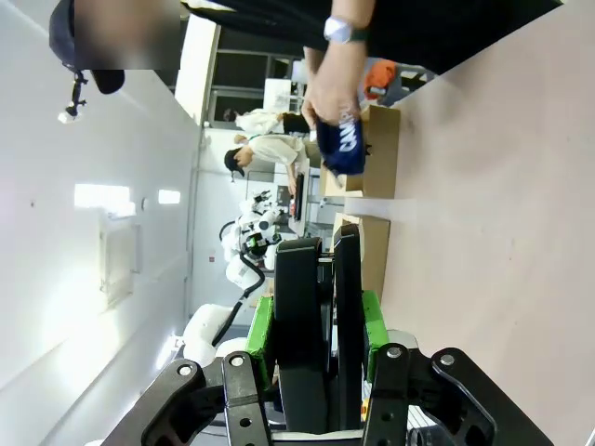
distance from camera to the surface at x=37, y=405 (mm)?
1776 mm
distance from camera to the surface at x=513, y=362 (mm)?
348 mm
distance from camera to the surface at x=583, y=212 (mm)?
268 mm
distance from camera to the surface at x=553, y=46 (mm)?
281 mm
